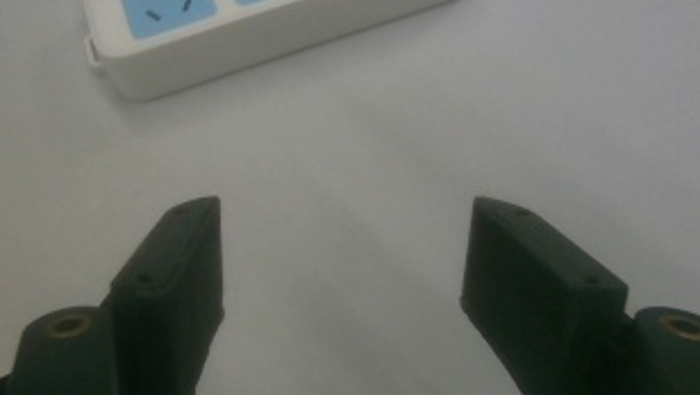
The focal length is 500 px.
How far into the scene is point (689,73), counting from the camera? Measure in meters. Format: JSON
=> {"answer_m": 0.219}
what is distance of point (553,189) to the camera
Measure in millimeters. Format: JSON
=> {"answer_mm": 192}
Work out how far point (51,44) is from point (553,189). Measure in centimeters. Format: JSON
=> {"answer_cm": 22.7}
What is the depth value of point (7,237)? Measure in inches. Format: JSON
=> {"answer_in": 6.9}
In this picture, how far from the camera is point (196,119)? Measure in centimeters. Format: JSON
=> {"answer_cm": 20.1}
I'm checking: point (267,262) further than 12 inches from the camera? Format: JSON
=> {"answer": false}
